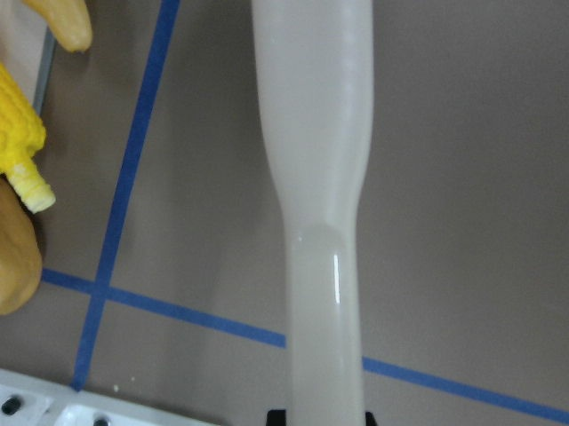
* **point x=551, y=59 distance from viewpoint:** 25.3cm
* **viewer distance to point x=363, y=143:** 12.8cm
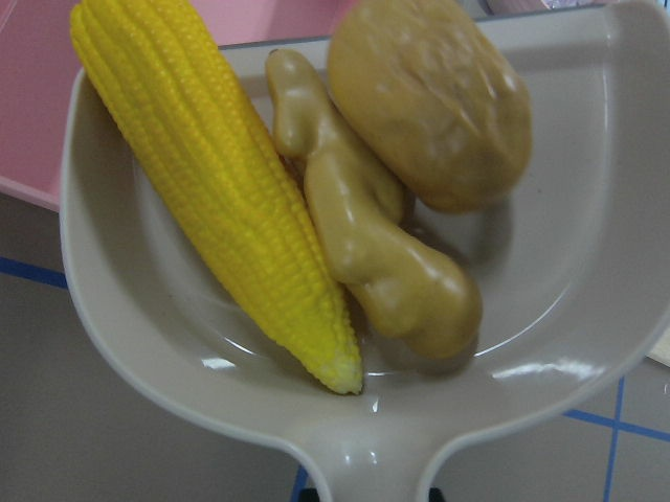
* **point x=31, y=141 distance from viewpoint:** 33.2cm
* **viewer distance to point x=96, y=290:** 17.6cm
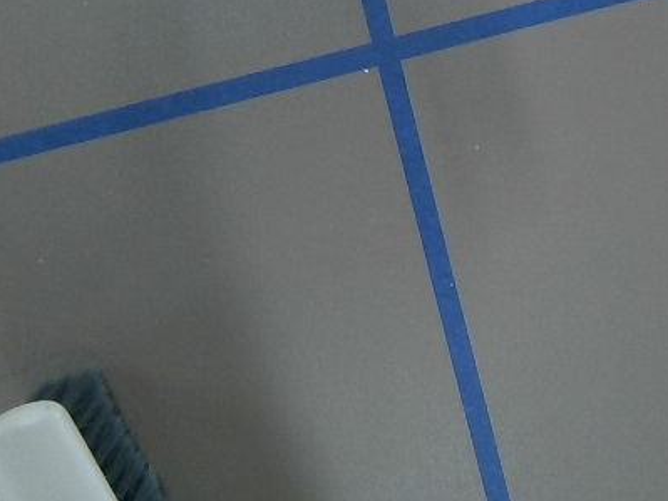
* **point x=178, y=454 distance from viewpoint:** 34.0cm
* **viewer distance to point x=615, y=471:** 33.2cm
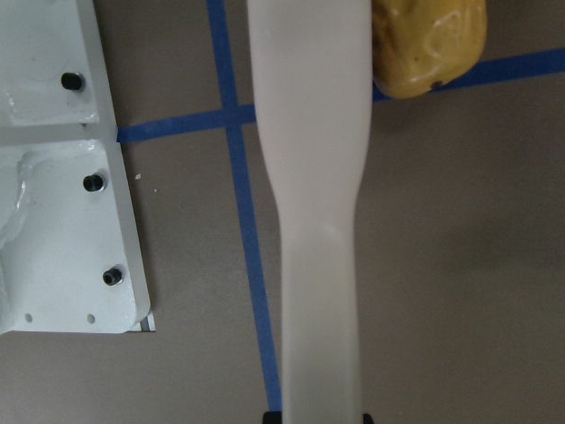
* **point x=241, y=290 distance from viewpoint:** 25.4cm
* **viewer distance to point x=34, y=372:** 33.3cm
